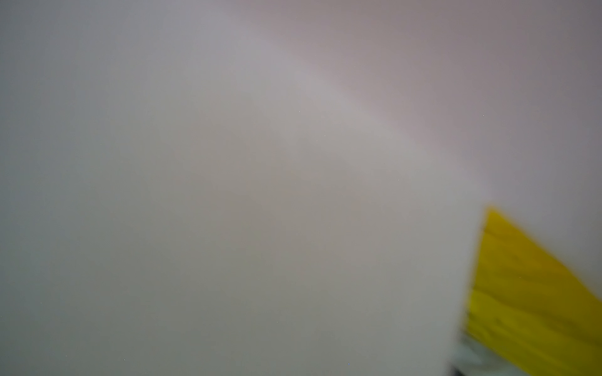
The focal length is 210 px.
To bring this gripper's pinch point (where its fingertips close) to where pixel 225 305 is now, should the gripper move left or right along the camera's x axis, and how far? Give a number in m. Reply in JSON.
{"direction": "left", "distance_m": 0.036}

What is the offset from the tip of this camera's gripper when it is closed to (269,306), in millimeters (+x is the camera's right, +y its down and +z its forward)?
(-15, 5, 7)

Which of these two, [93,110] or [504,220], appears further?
[93,110]

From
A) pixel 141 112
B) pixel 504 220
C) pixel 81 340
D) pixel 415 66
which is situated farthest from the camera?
pixel 415 66

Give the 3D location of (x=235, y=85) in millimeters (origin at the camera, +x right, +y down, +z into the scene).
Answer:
(-67, -91, 209)

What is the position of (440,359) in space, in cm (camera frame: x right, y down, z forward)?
(5.9, 7.1, 9.1)

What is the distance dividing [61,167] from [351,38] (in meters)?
0.30

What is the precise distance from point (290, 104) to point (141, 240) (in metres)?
0.14

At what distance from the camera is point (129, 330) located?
0.10m

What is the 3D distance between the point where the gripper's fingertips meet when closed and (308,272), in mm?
17

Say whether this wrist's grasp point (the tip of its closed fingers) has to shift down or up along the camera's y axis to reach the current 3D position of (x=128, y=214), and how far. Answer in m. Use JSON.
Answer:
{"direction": "up", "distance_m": 0.032}

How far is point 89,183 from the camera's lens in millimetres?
145

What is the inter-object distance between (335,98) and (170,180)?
0.485ft

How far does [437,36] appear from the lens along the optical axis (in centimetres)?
25.7

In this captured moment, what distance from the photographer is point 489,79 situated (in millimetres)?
203

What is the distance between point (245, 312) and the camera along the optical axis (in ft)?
0.33

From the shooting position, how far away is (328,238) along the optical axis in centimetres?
11.9

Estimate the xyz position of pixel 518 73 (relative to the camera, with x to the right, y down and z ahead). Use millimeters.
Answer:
(213, -101, 208)

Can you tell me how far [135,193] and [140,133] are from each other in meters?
0.06

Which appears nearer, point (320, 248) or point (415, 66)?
point (320, 248)

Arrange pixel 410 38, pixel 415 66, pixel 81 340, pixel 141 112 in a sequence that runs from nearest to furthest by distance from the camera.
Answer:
pixel 81 340 → pixel 141 112 → pixel 415 66 → pixel 410 38

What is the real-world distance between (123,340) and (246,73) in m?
0.22

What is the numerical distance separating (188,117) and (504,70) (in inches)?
12.09

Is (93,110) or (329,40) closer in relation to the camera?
(93,110)

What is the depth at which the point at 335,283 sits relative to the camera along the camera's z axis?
10.7cm

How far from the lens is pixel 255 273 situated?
0.360 ft

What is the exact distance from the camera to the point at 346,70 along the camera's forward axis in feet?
0.72
